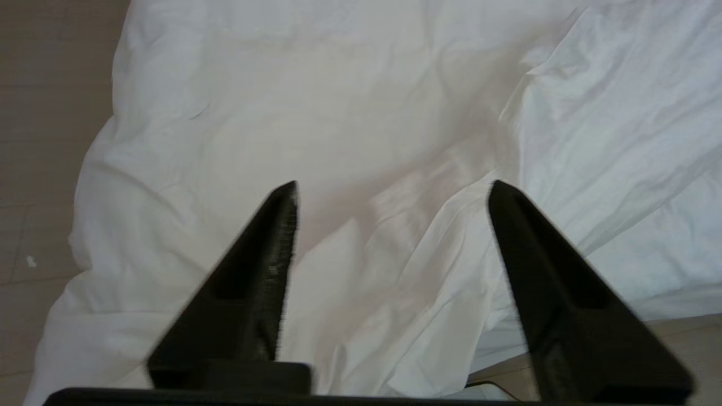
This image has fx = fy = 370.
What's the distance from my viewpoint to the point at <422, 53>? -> The point at <422, 53> is at a depth of 54 cm.
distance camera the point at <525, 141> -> The point at <525, 141> sits 38 cm from the camera.
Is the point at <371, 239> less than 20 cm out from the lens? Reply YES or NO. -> NO
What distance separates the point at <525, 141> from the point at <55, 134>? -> The actual distance between the point at <525, 141> and the point at <55, 134> is close to 124 cm.
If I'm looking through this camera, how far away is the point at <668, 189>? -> The camera is separated from the point at <668, 189> by 45 cm.
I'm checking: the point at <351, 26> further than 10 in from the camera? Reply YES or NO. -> YES
